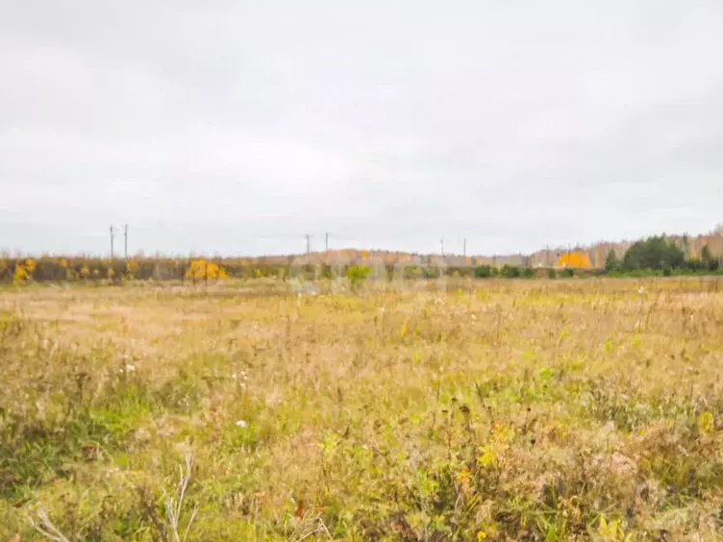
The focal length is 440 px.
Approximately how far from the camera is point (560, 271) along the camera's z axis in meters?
57.4

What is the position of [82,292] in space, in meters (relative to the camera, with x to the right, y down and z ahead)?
(-19.56, 1.56, 30.87)

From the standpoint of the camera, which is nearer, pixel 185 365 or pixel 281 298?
pixel 185 365

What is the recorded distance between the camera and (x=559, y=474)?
2.88 m

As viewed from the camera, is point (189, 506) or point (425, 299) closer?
point (189, 506)

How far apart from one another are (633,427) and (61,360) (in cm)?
723

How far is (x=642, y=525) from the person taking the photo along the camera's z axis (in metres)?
2.42

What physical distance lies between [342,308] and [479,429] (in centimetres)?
989

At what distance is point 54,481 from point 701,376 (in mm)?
6423

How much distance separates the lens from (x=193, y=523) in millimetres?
2829

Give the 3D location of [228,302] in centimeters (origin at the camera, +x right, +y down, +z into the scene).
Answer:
(-600, 144, 1972)

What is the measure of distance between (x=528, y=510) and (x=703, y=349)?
16.1 feet

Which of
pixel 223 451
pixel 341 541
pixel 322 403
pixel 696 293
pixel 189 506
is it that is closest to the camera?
pixel 341 541

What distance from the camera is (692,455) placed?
10.1 feet

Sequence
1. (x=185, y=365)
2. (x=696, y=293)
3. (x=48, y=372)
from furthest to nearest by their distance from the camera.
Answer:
(x=696, y=293) > (x=185, y=365) > (x=48, y=372)

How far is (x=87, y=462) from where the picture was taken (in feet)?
13.2

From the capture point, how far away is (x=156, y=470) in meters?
3.53

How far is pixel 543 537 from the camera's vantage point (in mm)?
2468

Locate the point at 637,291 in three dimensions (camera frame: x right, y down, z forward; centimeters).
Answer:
(937, 72, 1458)

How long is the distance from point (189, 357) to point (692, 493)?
22.1 ft

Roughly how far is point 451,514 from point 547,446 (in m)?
1.12

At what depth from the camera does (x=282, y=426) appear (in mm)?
4220

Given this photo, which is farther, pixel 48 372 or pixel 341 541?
pixel 48 372
